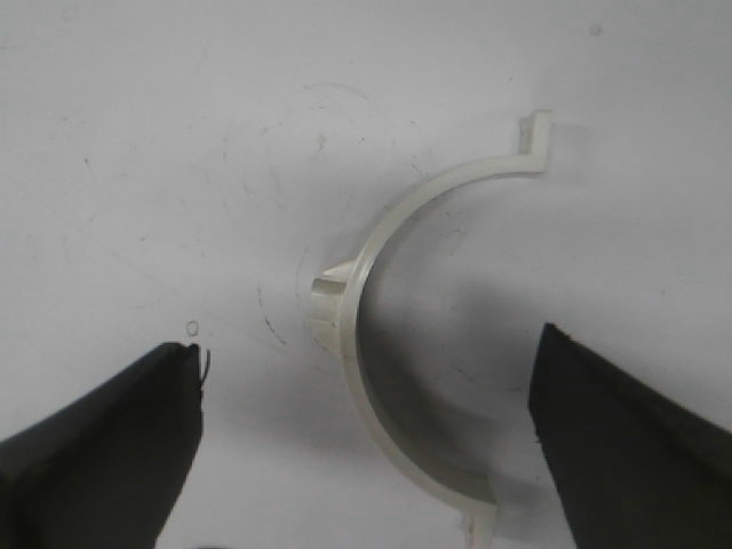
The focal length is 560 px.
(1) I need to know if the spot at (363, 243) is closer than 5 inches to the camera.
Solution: No
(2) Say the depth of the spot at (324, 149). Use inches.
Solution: 8.0 inches
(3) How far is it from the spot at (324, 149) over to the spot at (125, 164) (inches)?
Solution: 2.9 inches
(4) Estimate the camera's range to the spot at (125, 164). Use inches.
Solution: 8.1 inches
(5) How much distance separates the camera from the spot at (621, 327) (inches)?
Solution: 7.9 inches
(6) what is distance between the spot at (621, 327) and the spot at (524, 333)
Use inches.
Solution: 1.3 inches
